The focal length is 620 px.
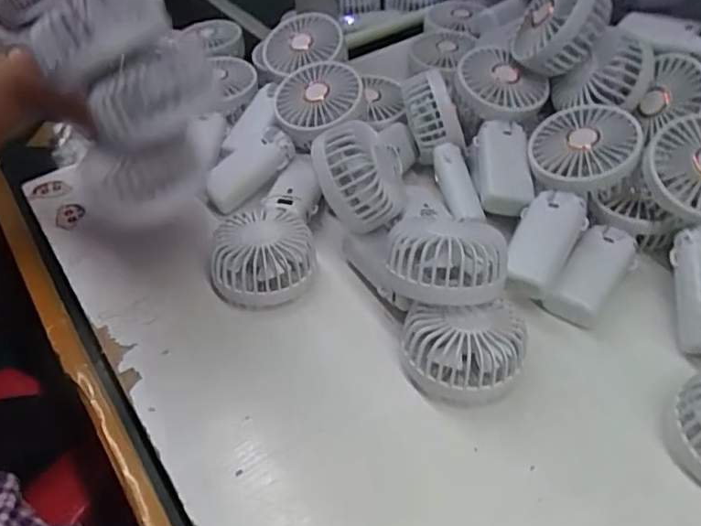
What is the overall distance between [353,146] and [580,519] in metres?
0.305

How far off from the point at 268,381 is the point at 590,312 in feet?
0.842

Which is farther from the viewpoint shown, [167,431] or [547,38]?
[547,38]

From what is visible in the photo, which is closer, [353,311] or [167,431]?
[167,431]

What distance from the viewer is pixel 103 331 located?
19.54 inches

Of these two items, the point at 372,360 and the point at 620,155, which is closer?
the point at 372,360

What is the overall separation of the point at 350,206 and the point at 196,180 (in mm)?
120

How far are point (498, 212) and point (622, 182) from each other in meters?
0.102

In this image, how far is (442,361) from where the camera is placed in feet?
1.392

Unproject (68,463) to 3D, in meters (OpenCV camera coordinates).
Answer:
(-0.349, 0.248, 0.752)

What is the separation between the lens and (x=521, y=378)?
0.447 metres

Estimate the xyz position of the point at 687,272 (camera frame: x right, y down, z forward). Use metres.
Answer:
(0.252, 0.007, 0.468)

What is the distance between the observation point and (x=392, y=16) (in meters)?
0.968

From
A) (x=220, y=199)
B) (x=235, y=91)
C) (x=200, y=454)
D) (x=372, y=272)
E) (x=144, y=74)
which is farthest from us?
(x=235, y=91)

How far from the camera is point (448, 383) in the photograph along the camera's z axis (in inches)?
16.79

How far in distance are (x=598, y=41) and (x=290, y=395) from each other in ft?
1.354

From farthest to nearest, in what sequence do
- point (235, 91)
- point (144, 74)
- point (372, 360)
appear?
point (235, 91) → point (372, 360) → point (144, 74)

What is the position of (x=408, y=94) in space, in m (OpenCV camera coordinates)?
(0.060, -0.173, 0.640)

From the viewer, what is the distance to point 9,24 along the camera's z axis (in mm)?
894

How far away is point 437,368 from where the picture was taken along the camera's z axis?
0.426 meters

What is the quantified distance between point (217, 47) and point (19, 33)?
0.290m

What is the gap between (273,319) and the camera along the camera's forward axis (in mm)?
509

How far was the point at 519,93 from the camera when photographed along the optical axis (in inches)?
23.49
